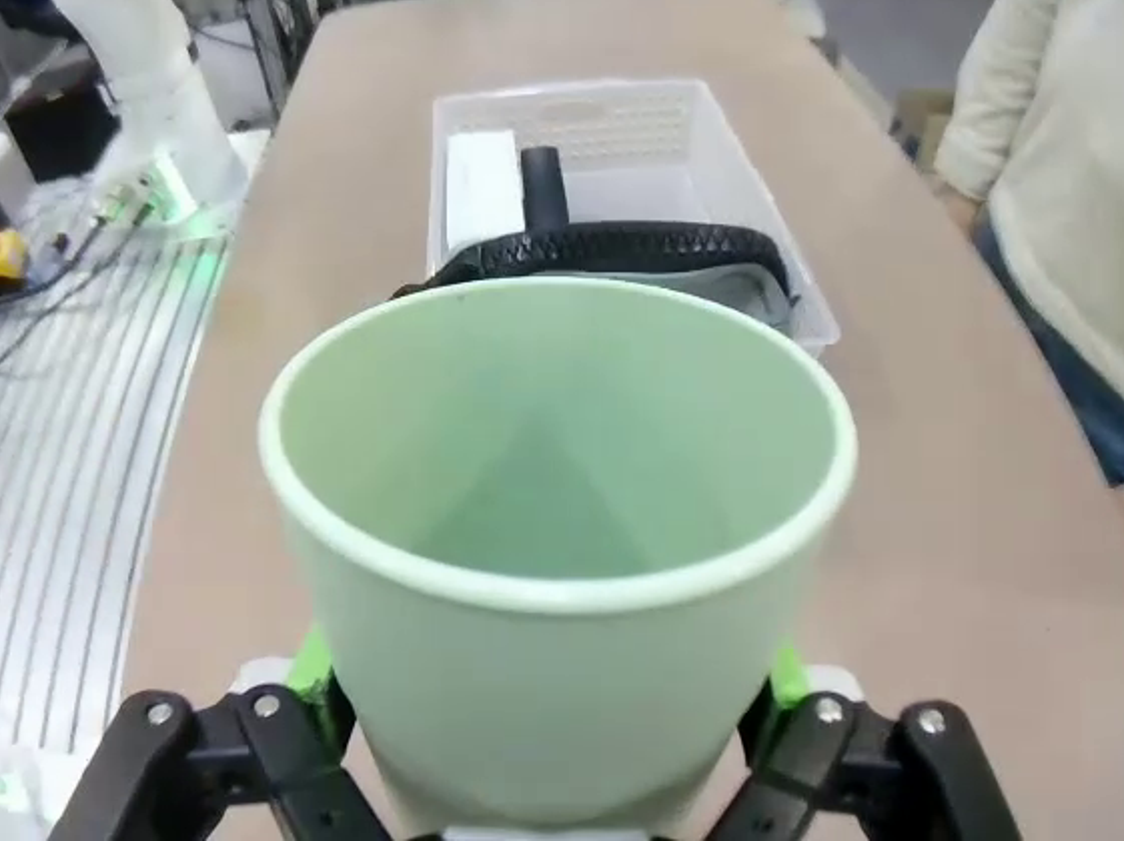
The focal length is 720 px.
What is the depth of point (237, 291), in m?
0.518
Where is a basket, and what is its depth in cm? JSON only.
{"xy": [798, 275], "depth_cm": 37.8}
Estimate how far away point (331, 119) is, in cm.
67.8
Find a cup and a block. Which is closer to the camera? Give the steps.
Cup: pixel (553, 531), depth ≈ 14.4 cm
Block: pixel (479, 181), depth ≈ 45.2 cm
Compare the depths: 14.4 < 45.2
Answer: cup
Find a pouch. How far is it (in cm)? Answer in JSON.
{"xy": [608, 255], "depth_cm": 36.0}
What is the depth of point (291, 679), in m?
0.105
